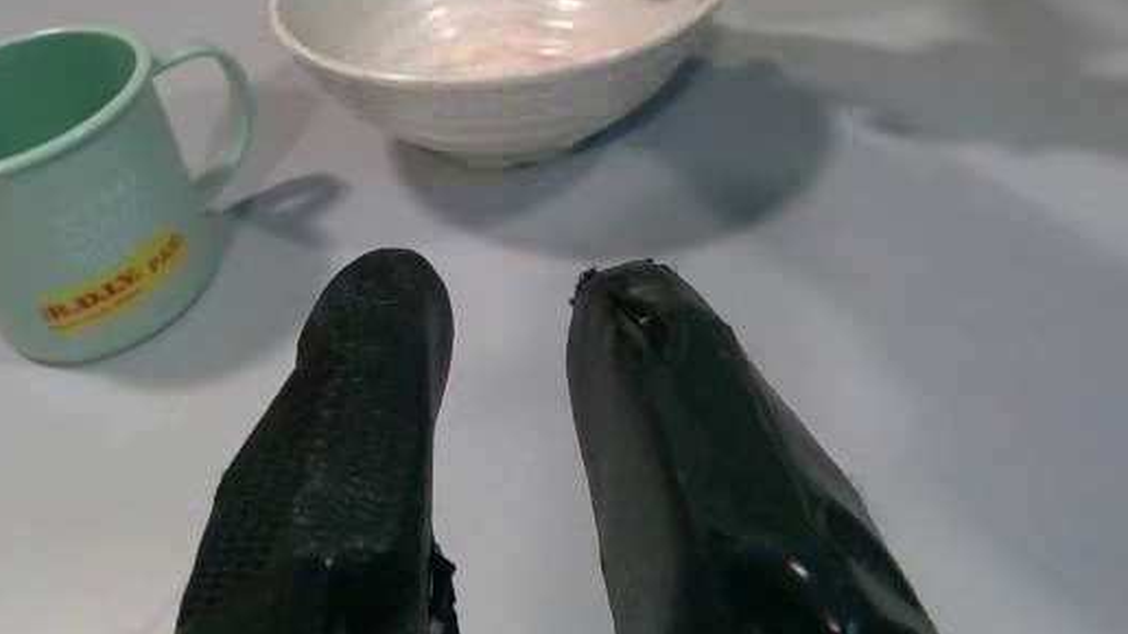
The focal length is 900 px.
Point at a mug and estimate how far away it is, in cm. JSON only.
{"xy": [31, 154], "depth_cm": 23.3}
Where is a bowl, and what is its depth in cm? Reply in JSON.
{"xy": [473, 22], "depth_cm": 37.2}
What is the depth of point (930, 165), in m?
0.297
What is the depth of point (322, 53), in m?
0.330
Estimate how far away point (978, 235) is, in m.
0.271
